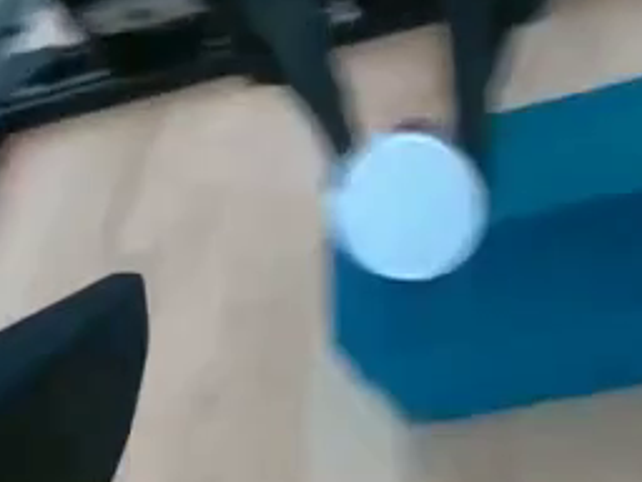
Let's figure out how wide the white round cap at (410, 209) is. ~27 mm
